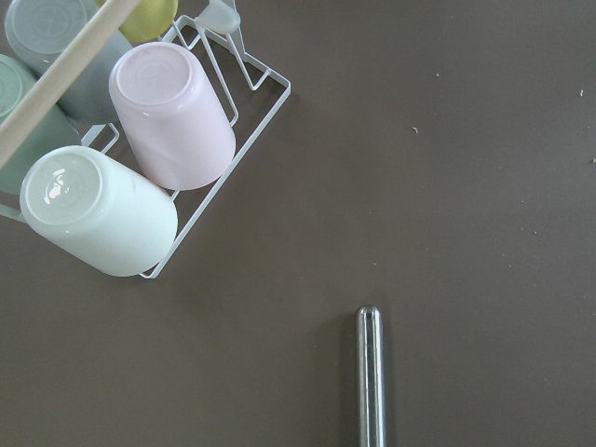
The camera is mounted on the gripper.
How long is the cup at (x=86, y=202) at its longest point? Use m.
approximately 0.099 m
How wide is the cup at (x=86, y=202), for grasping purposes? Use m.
approximately 0.063 m
